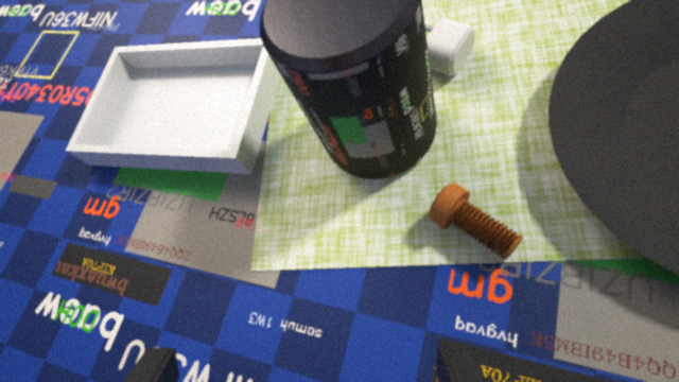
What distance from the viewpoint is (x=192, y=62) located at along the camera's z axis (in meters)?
0.348

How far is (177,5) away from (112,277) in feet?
0.843

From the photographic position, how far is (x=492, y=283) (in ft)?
0.737

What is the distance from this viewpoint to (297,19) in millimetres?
186

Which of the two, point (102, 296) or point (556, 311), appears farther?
point (102, 296)

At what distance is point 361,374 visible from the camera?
0.224m

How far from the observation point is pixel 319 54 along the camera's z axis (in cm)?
17.4

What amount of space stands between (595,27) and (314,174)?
18.9 cm

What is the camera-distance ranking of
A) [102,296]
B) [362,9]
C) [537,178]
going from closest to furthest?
[362,9]
[537,178]
[102,296]

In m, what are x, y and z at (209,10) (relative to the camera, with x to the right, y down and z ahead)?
(-0.117, -0.163, 0.384)

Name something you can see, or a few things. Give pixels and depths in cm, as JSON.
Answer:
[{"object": "charger", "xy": [449, 46], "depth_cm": 26.5}, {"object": "can", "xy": [358, 77], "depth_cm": 17.9}, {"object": "tray", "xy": [179, 107], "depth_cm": 33.8}, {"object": "bolt", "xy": [472, 221], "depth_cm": 22.2}]

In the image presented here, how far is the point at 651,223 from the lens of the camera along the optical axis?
203 mm

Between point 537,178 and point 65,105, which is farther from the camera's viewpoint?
point 65,105

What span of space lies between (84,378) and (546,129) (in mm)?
321

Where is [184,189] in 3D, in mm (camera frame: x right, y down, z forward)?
(-112, -1, 307)

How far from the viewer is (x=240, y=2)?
0.377m

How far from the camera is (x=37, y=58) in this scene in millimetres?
427

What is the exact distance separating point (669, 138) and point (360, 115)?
16.8 centimetres
